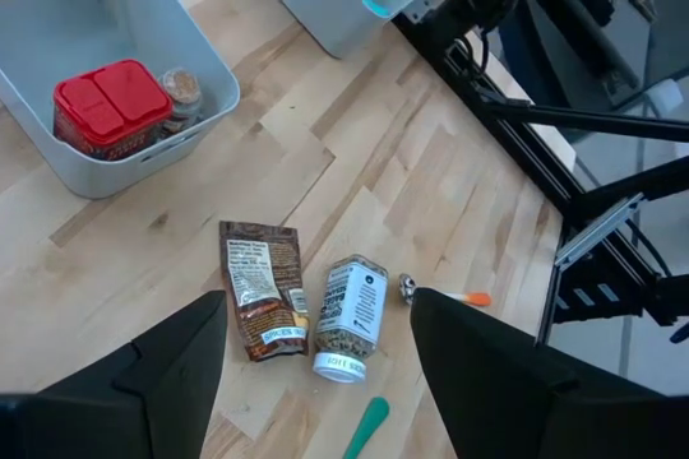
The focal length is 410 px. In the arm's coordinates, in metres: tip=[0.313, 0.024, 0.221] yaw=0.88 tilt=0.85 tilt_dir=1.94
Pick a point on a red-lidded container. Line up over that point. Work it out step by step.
Red-lidded container: at (115, 105)
Going straight down, the gripper lands at: (145, 359)
Offset right in the image ≈ -0.052 m
Offset up in the image ≈ 0.148 m
Image right, in the arm's axes = (cos(yaw), sin(yaw)) = (cos(0.88), sin(0.88)) = (0.637, 0.771)
Image up, in the arm's axes = (-sin(yaw), cos(yaw)) = (-0.771, 0.637)
Move = offset right × image right + offset up × image up = -0.052 × (0.637, 0.771) + 0.148 × (-0.771, 0.637) = (-0.147, 0.054) m
Goal = tip + move = (0.313, 0.024) + (-0.147, 0.054) = (0.166, 0.078) m
Distance to move = √((-0.147)² + 0.054²) = 0.157 m
Lined up before moving (within 0.02 m)? 0.157 ≥ 0.02, so no
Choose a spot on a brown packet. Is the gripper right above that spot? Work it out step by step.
Brown packet: at (260, 287)
Going straight down, the gripper lands at: (145, 359)
Offset right in the image ≈ 0.087 m
Offset up in the image ≈ 0.061 m
Image right, in the arm's axes = (cos(yaw), sin(yaw)) = (cos(0.88), sin(0.88)) = (0.637, 0.771)
Image up, in the arm's axes = (-sin(yaw), cos(yaw)) = (-0.771, 0.637)
Move = offset right × image right + offset up × image up = 0.087 × (0.637, 0.771) + 0.061 × (-0.771, 0.637) = (0.008, 0.106) m
Goal = tip + move = (0.313, 0.024) + (0.008, 0.106) = (0.321, 0.130) m
Distance to move = √(0.008² + 0.106²) = 0.106 m
Lined up (within 0.02 m)? 0.106 ≥ 0.02, so no
